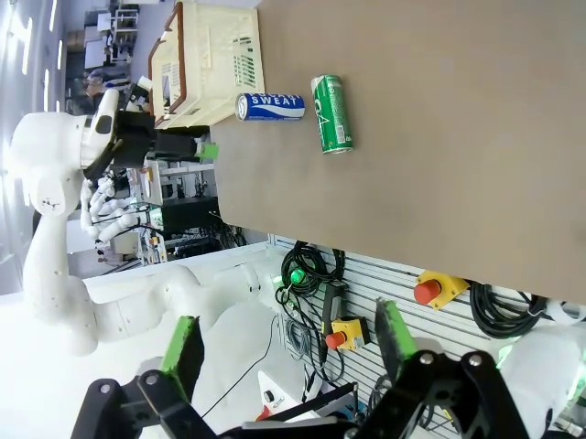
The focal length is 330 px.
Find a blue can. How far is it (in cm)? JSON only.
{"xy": [270, 104], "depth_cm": 59.2}
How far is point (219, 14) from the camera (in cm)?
65.5
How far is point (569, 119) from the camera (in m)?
0.258
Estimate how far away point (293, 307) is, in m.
0.989
